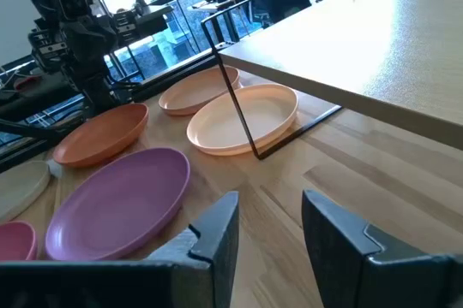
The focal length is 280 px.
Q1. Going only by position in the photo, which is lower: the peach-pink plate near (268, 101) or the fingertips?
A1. The fingertips

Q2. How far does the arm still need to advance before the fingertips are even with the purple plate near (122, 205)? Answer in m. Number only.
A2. 0.24

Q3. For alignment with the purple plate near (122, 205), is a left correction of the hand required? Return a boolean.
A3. True

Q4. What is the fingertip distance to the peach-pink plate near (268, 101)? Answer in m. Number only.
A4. 0.41

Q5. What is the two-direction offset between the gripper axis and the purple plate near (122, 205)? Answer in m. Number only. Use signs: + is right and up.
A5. [-0.18, -0.15]

